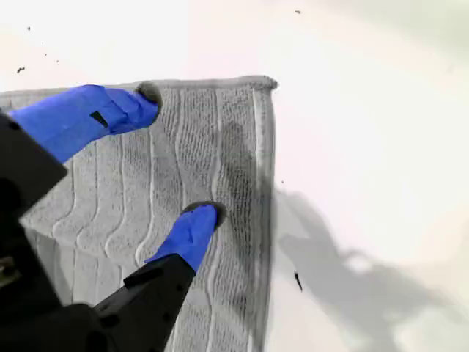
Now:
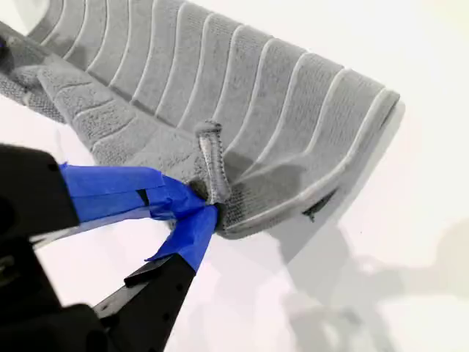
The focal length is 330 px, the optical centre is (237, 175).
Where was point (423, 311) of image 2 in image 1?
out of view
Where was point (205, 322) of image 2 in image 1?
out of view
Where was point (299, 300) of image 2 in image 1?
out of view
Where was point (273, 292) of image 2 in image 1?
out of view
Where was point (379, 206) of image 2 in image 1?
out of view
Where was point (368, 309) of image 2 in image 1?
out of view
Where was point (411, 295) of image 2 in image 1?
out of view
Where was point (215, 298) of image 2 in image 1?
out of view
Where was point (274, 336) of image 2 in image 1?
out of view
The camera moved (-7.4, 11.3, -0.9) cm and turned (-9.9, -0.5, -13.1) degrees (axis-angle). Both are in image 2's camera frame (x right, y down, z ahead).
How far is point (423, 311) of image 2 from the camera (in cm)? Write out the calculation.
Match in image 1: out of view, so can't triangulate
Depth ≈ 18.5 cm
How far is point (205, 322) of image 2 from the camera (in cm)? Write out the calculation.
Match in image 1: out of view, so can't triangulate
Depth ≈ 26.1 cm
